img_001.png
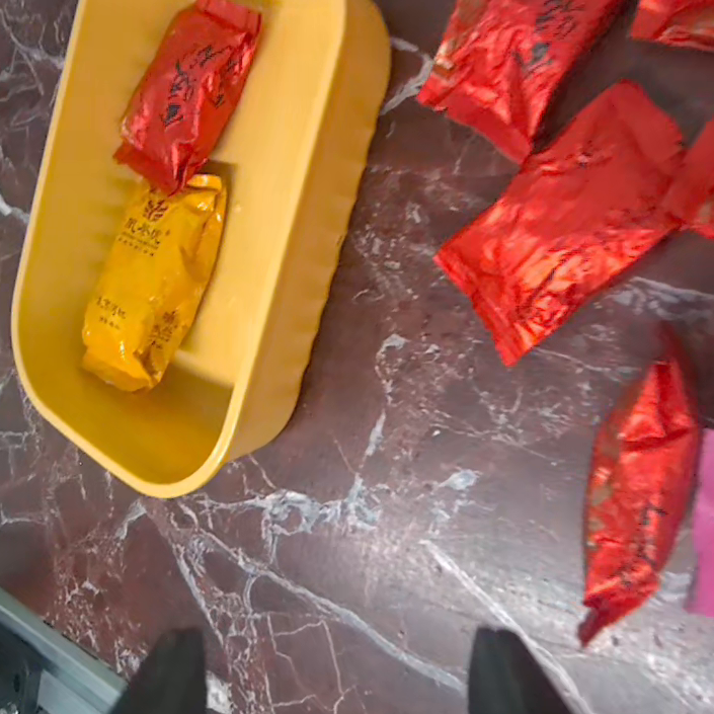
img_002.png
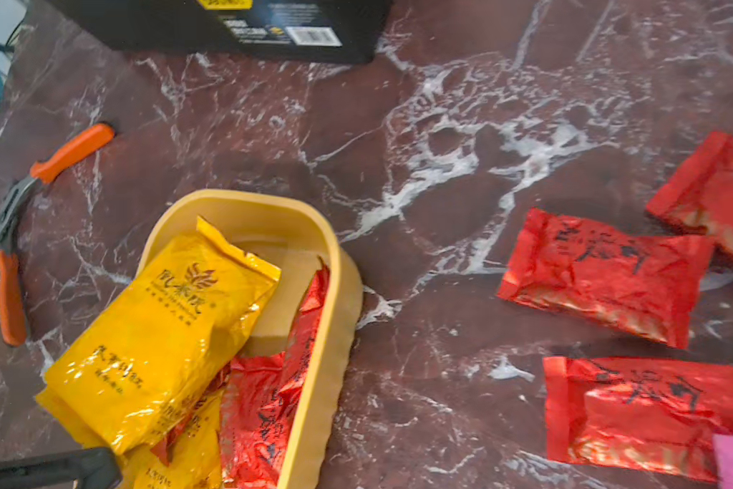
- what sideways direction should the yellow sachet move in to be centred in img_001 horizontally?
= right
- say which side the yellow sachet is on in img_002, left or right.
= left
